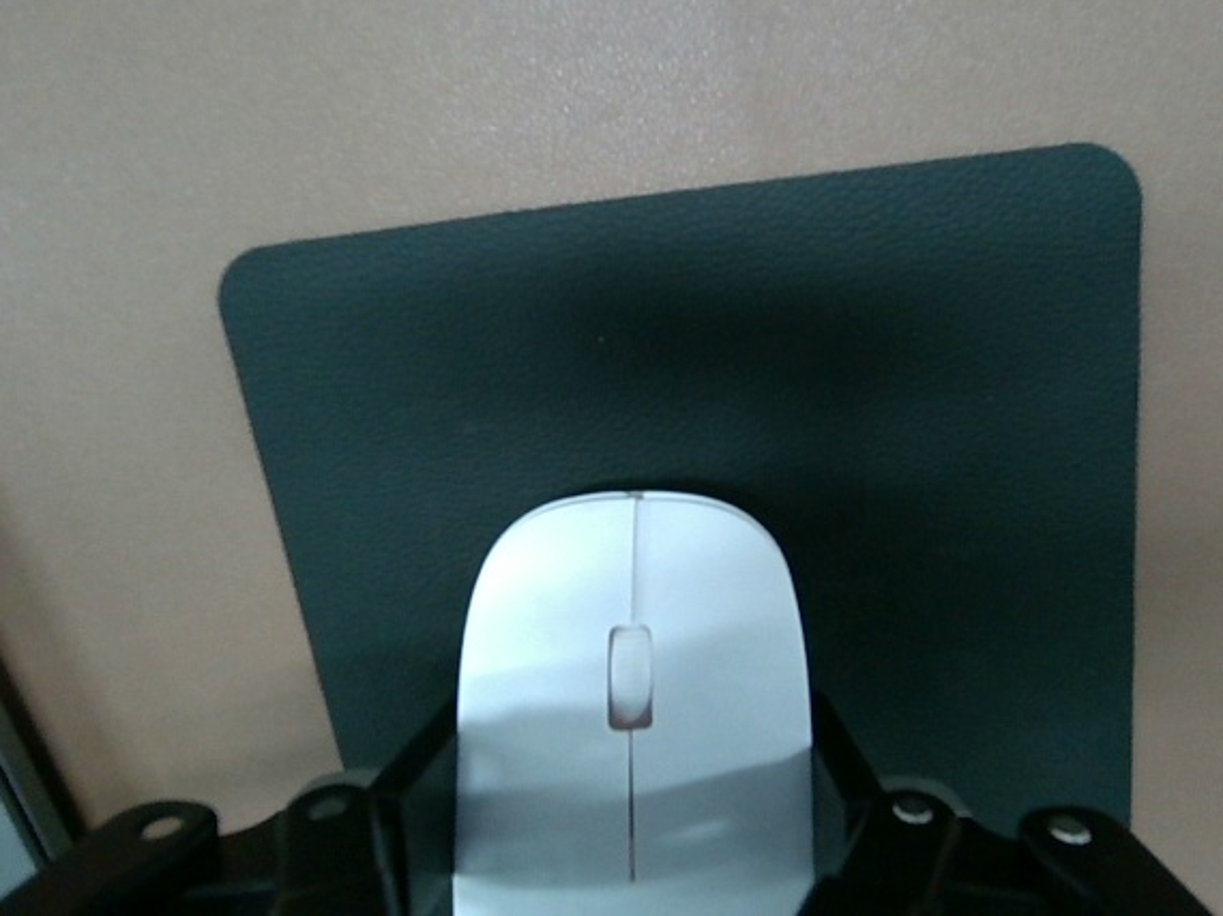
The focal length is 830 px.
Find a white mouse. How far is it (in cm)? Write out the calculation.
Position in the image: (636, 691)
Endpoints: (458, 703), (807, 703)
Apparent size = 807 - 458 = 349 px
Actual size ≈ 5.7 cm
Distance from the camera = focal length * actual size / apparent size = 830 * 5.7 / 349 = 13.6 cm
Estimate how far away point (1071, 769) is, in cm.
16.6
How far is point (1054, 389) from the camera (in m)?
0.144
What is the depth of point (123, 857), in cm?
10.1
